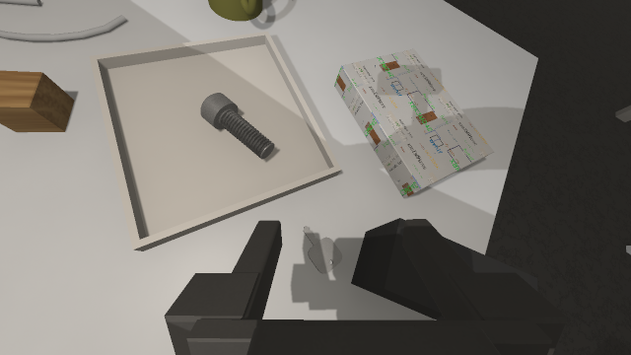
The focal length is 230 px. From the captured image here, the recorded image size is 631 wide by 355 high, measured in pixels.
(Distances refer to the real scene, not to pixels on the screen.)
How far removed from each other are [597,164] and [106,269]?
230.2 centimetres

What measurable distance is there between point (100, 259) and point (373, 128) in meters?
0.271

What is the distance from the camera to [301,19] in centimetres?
32.8

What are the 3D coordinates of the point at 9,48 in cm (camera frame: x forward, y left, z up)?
(22.9, 30.6, 12.9)

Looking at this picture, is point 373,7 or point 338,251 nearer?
point 338,251

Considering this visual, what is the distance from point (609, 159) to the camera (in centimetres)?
147.0

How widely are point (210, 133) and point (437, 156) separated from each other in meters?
0.235

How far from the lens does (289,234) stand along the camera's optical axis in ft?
0.701

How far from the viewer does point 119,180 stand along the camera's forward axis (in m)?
0.188

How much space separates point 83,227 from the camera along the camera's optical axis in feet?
0.607

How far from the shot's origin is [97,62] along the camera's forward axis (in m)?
0.224

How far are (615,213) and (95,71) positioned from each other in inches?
87.48

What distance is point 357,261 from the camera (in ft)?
0.705

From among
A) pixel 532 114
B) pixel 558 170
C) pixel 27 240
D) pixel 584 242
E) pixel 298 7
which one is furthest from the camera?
pixel 532 114

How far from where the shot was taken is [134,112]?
226 millimetres

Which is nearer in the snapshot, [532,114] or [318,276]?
[318,276]

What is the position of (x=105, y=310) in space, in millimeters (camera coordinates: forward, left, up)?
(168, 155, -98)
